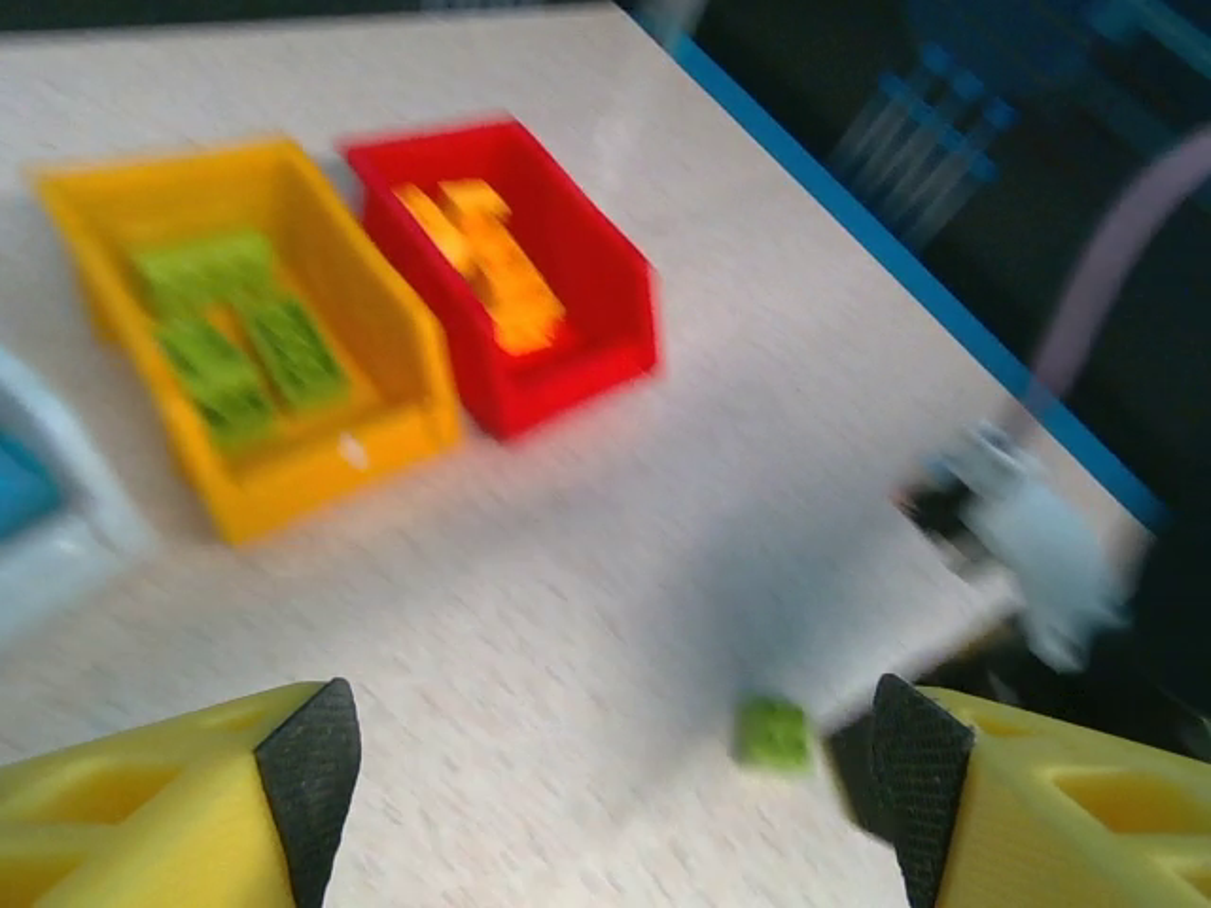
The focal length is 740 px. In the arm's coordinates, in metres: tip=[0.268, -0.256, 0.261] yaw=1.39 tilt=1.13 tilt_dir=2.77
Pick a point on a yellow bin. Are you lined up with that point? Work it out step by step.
Yellow bin: pixel (120, 209)
Going straight down, the gripper lands at: (379, 891)
Offset right in the image ~ -0.176 m
Offset up in the image ~ 0.265 m
Image right, in the arm's axes = (cos(yaw), sin(yaw)) = (cos(1.39), sin(1.39)) = (0.180, 0.984)
Image up, in the arm's axes = (-sin(yaw), cos(yaw)) = (-0.984, 0.180)
Move = offset right * image right + offset up * image up = -0.176 * (0.180, 0.984) + 0.265 * (-0.984, 0.180) = (-0.292, -0.125) m
Target = tip + move = (0.268, -0.256) + (-0.292, -0.125) = (-0.024, -0.381) m
Distance to move = sqrt((-0.292)**2 + (-0.125)**2) = 0.318 m
Lined up (within 0.02 m)? 0.318 >= 0.02, so no
